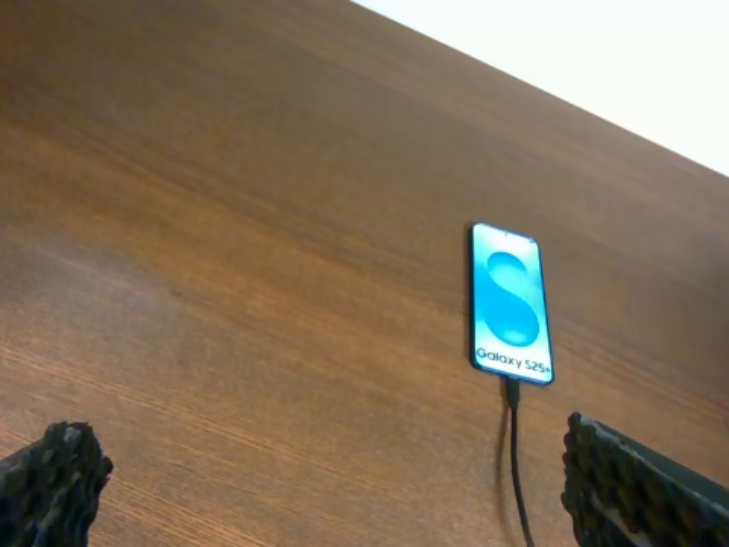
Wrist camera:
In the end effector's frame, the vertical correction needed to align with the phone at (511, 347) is 171 millimeters down.
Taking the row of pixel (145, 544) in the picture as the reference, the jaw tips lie above it.
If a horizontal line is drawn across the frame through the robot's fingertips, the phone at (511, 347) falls above it.
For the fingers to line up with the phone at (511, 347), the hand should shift 149 millimeters to the right.
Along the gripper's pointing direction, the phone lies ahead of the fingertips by 283 millimeters.
